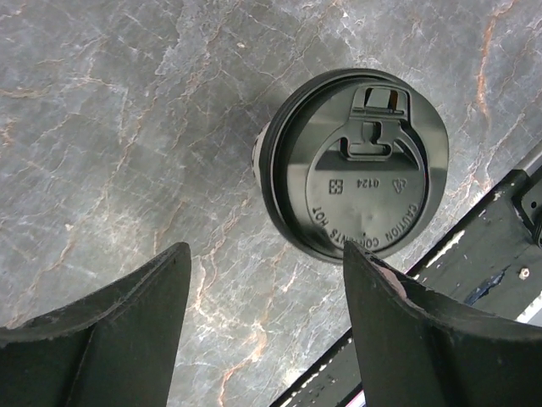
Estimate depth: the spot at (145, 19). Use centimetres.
23.4 cm
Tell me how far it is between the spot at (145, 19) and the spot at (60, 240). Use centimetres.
15.5 cm
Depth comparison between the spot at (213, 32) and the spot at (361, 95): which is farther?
the spot at (213, 32)
